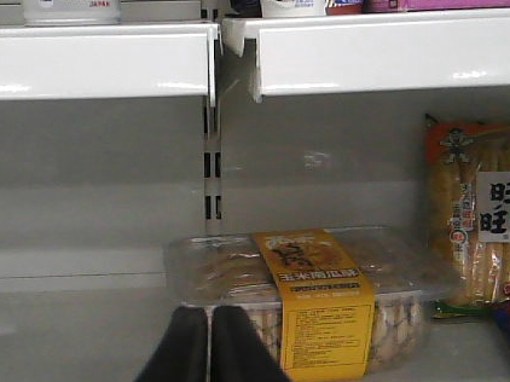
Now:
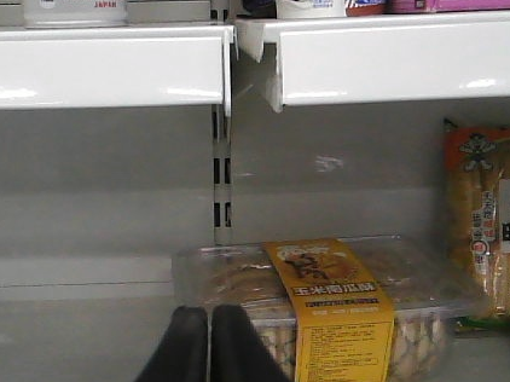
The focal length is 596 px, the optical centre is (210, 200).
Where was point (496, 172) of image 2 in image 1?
[474, 165]
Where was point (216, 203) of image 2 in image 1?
[207, 196]
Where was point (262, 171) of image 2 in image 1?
[251, 165]
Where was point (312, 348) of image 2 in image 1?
[297, 331]
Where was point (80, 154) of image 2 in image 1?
[75, 149]
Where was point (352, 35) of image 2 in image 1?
[329, 32]
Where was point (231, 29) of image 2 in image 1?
[215, 26]
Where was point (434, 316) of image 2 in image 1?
[413, 299]
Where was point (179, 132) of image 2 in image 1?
[171, 127]
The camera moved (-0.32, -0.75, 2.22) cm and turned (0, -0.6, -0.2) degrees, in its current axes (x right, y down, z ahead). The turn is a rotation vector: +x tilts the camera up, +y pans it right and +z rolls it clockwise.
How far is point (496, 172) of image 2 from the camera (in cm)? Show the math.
In image 1: (474, 165)
Lens distortion: small
With the camera's turn undone = (474, 165) rotated by (0, 0.6, 0.2) degrees = (482, 166)
Shift in x = 482 - 496 = -14 px
Pixels from centre = 482 - 210 = 272 px
Depth = (focal length * move right - pixels from centre * move ahead) / shift = (596 * (-0.32) - 272 * 2.22) / (-14) = (-190.72 - 603.84) / (-14) = -794.56 / (-14) = 56.8 cm
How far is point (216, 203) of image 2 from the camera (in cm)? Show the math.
In image 1: (207, 196)
Lens distortion: small
With the camera's turn undone = (207, 196) rotated by (0, 0.6, 0.2) degrees = (213, 196)
Shift in y = 196 - 203 = -7 px, too small to triangulate
Depth by eye ~ 63.5 cm
